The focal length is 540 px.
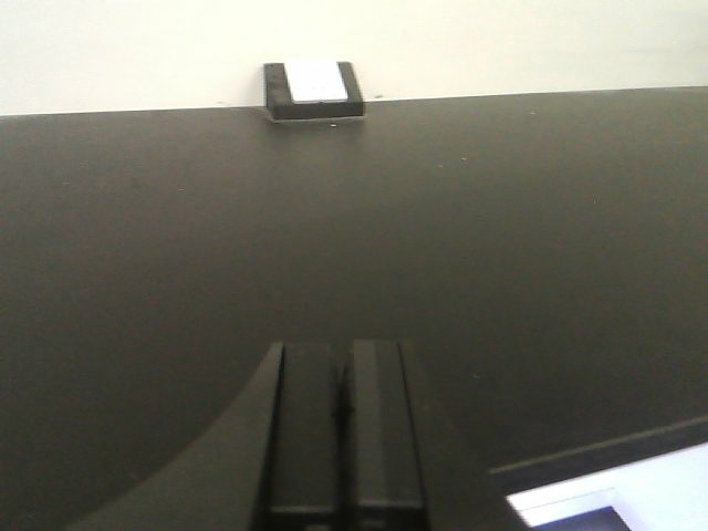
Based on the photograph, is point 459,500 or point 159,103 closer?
point 459,500

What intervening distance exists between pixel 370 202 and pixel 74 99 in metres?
0.521

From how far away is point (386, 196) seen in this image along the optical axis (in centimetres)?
59.0

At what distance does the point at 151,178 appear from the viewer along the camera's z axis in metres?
0.615

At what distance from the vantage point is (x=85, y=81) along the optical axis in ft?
2.677

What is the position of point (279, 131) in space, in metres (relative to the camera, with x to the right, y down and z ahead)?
(-0.085, -0.157, 0.775)

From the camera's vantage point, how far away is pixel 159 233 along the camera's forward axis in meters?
0.502

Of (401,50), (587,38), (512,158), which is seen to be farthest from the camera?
(587,38)

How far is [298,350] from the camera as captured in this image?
11.4cm

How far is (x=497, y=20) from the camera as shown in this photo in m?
0.940

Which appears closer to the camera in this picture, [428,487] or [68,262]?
[428,487]

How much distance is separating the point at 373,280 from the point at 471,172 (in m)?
0.275

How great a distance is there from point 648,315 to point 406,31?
2.135 feet

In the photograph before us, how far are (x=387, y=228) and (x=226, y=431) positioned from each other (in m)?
0.442

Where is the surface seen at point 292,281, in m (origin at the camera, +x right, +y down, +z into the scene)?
(-0.037, 0.031, 0.438)

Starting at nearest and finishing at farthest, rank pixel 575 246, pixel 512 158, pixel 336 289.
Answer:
pixel 336 289 → pixel 575 246 → pixel 512 158

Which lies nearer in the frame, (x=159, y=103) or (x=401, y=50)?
(x=159, y=103)

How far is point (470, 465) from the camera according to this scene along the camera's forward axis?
0.263 feet

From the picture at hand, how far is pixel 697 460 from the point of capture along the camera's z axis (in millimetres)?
333

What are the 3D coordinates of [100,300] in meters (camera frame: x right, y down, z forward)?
(-0.176, 0.043, 0.407)

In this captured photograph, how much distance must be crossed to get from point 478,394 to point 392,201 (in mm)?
279

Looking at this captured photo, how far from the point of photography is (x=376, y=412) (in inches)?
3.63

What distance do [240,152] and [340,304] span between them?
35.3 cm
